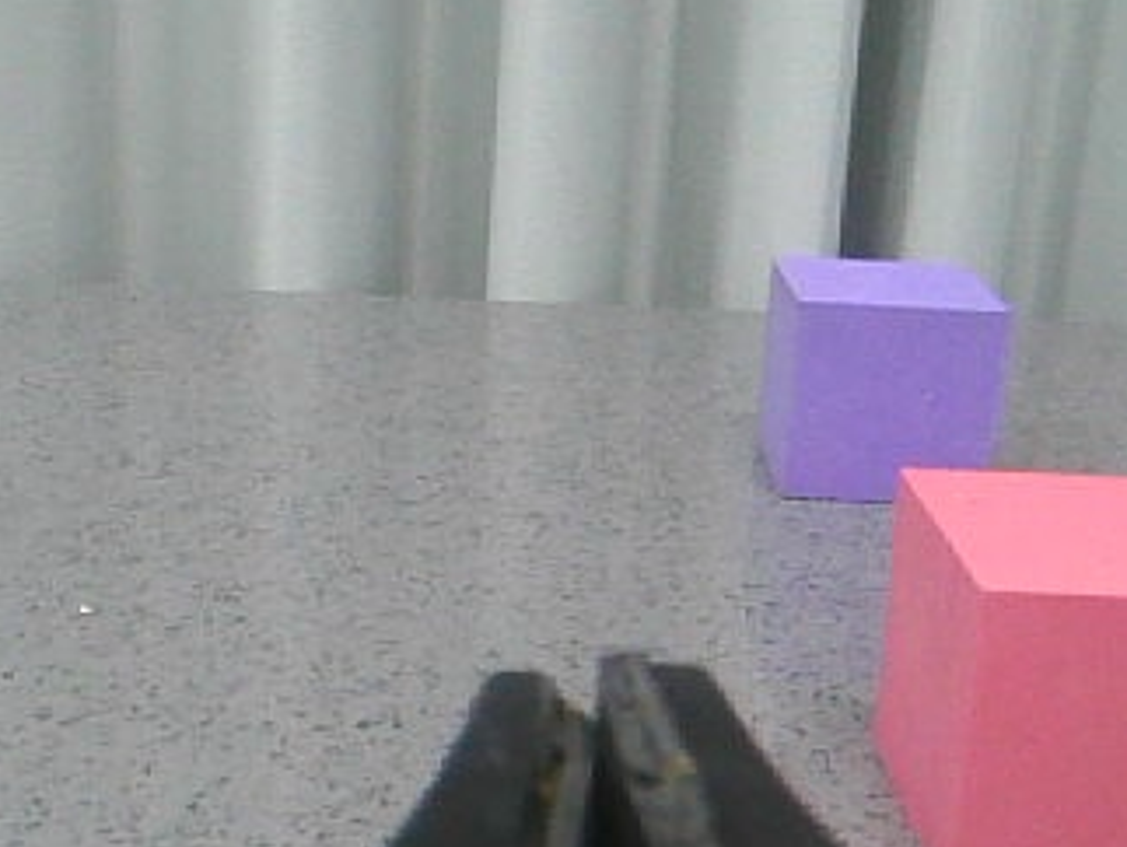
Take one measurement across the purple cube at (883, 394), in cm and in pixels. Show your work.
True span ≈ 7.2 cm
Opposite edges: (878, 497), (891, 263)
Span in the image = √((891 − 878)² + (497 − 263)²) = 234 px
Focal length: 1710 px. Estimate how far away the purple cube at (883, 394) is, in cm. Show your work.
Depth = focal length × true span ÷ span in the image = 1710 × 7.2 ÷ 234 = 52.6 cm
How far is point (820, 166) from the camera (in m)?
0.710
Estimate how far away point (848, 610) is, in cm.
42.6
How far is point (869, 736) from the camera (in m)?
0.364
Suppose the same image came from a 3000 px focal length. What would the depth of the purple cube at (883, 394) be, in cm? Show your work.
Depth = focal length × true span ÷ span in the image = 3000 × 7.2 ÷ 234 = 92.3 cm
